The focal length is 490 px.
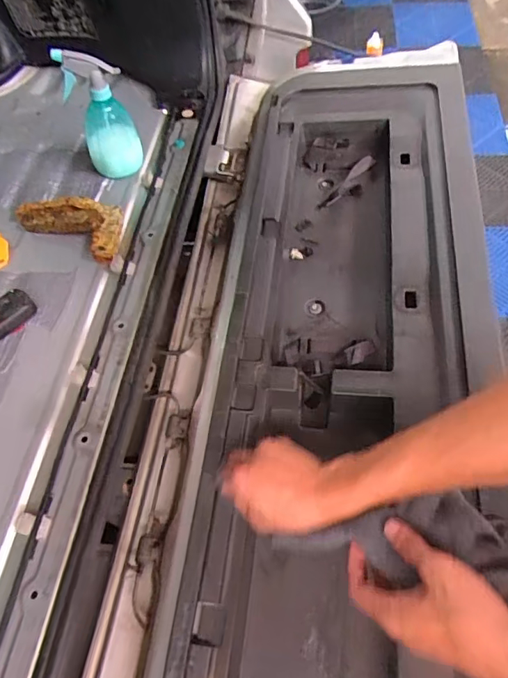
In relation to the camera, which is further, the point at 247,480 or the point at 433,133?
the point at 433,133

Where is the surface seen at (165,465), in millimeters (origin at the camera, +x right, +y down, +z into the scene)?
(-111, 159, 619)

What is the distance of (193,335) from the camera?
70.4 cm

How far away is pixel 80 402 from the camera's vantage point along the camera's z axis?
0.621m

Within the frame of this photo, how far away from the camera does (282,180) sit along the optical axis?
816 millimetres

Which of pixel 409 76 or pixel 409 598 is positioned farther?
pixel 409 76

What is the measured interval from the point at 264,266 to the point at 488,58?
2.297 metres

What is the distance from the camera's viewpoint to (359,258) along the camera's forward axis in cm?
74.6

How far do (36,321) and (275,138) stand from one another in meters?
0.492

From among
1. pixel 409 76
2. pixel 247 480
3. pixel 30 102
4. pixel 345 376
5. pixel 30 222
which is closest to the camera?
pixel 247 480

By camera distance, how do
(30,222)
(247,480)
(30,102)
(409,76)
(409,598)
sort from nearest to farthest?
(409,598)
(247,480)
(30,222)
(409,76)
(30,102)

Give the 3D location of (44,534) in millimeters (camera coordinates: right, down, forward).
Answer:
(-229, 214, 537)

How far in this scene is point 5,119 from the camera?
0.955m

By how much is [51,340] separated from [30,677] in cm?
38.3

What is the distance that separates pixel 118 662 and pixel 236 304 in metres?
0.434

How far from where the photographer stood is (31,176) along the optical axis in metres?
0.858

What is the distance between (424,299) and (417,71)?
0.466m

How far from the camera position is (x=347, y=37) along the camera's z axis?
7.520 feet

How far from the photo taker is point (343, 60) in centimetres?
93.0

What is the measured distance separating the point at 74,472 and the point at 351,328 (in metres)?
0.400

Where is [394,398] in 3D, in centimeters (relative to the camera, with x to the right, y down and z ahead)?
(16.6, 7.0, 58.3)

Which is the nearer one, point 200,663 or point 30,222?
point 200,663

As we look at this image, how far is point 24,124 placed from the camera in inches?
36.86
